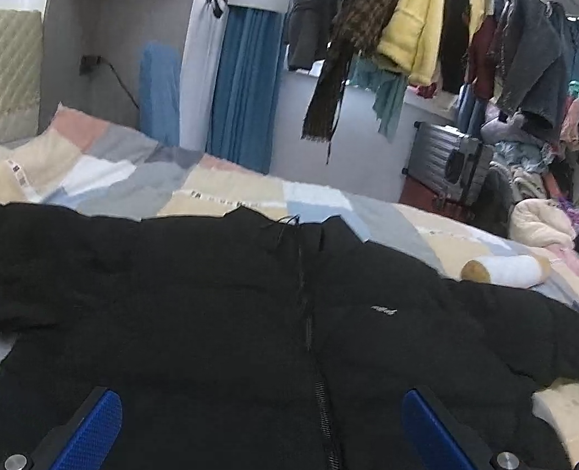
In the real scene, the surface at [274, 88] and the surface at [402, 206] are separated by 142.0 centimetres, point to point.
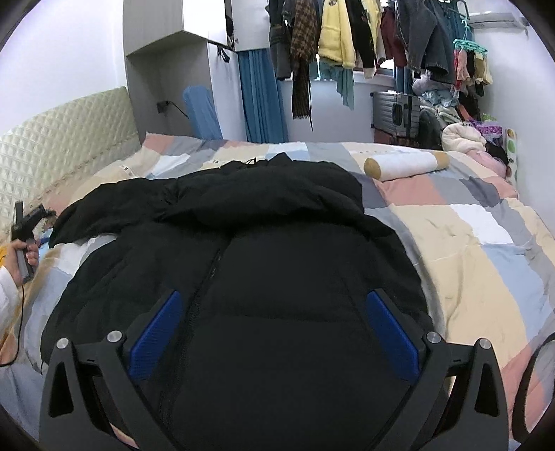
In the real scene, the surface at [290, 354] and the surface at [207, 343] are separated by 8.2 centimetres, point to point.
